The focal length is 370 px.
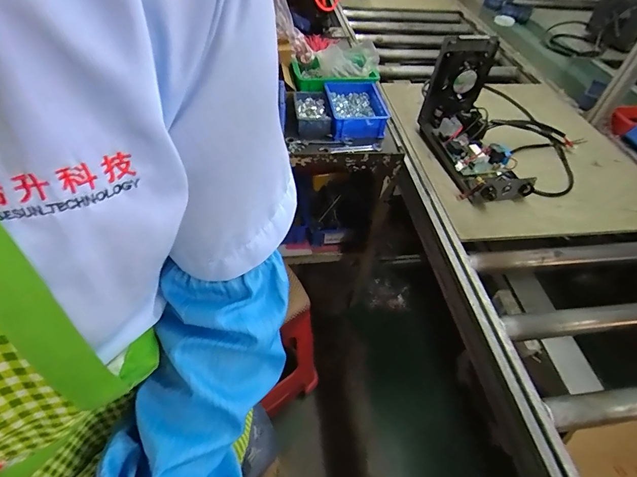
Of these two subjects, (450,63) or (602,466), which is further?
(450,63)

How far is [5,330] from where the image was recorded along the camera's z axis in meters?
0.15

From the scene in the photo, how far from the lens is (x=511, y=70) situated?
150.3cm

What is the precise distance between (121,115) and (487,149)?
94.8 cm

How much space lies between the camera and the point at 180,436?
0.914 feet

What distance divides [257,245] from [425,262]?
4.373 ft

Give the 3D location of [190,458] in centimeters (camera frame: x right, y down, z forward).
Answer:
(-9.3, 16.0, 27.2)

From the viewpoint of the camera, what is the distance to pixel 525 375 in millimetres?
583

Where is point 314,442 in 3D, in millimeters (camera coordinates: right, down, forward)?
(-14, 676, 1233)

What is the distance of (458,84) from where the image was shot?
980 millimetres

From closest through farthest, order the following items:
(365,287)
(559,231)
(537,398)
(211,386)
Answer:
(211,386) < (537,398) < (559,231) < (365,287)

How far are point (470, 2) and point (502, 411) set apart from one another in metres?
2.13

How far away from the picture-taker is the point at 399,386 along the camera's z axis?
1.58 m

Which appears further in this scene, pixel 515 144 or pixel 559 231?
pixel 515 144

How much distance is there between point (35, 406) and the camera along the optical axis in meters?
0.18

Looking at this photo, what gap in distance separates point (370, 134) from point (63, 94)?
3.071ft

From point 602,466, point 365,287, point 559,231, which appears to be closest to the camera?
point 602,466

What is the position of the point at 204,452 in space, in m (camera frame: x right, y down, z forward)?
(-0.085, 0.159, 0.277)

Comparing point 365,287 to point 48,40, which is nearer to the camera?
point 48,40

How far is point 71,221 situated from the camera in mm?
146

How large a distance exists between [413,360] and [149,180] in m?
1.55

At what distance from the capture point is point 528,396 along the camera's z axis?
567mm

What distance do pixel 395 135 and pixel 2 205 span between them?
1029 millimetres
